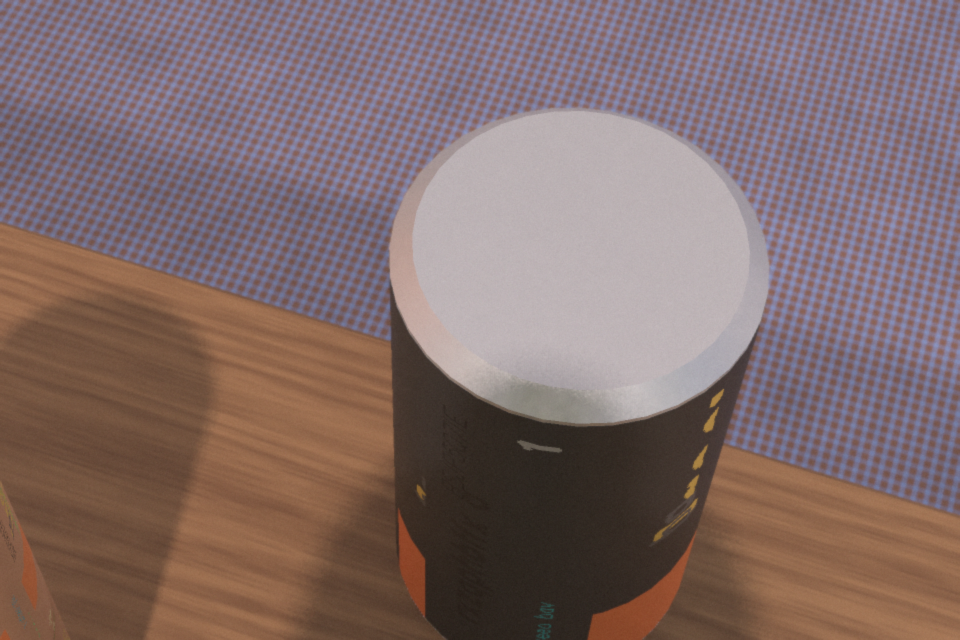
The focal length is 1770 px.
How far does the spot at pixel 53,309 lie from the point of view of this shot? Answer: 0.437 m.
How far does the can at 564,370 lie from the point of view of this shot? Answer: 0.290 m.
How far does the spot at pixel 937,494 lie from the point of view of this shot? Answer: 1.380 m.
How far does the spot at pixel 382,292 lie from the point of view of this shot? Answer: 1.465 m.
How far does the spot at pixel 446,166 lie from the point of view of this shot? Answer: 0.312 m.
